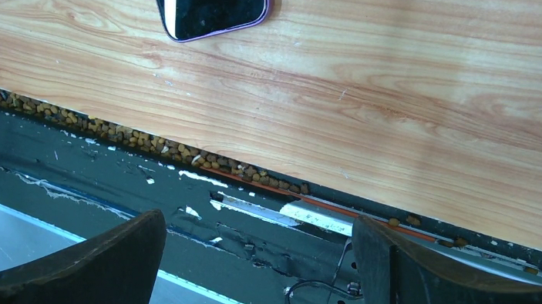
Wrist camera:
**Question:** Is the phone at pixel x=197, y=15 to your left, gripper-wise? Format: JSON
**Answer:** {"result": true}

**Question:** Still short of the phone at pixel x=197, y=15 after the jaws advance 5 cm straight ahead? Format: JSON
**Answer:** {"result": true}

